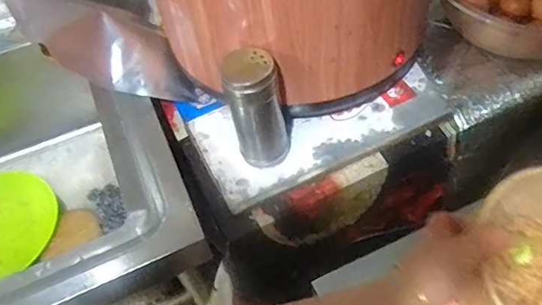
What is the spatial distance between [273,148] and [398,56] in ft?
0.663

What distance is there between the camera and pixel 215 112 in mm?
734

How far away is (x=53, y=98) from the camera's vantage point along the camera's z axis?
0.932 meters

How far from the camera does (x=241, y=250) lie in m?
0.662

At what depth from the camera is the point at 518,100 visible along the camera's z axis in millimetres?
712

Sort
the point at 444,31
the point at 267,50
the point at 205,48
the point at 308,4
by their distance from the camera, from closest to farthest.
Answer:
the point at 308,4 < the point at 267,50 < the point at 205,48 < the point at 444,31

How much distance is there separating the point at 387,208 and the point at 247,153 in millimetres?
241

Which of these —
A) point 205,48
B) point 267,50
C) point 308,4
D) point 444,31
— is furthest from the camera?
point 444,31

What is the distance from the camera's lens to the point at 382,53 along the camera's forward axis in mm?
630

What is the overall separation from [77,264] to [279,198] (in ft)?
0.807

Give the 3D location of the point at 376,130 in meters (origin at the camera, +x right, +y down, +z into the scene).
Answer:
(0.145, -0.030, 0.694)

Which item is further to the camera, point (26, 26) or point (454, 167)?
point (454, 167)

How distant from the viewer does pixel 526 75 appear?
0.728 m

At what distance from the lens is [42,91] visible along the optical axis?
0.917m

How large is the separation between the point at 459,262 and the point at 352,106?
1.230 feet

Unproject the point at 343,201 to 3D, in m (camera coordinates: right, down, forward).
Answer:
(0.100, 0.067, 0.696)

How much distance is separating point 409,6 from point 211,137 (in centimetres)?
31.2

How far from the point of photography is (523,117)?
0.735m

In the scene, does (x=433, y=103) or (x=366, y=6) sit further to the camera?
(x=433, y=103)

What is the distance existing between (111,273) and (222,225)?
0.458 feet

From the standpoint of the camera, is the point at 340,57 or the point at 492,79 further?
the point at 492,79

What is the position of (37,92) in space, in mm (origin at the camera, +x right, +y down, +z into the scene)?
(-405, -105, 914)

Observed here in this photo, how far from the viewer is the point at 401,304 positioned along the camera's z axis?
0.350m
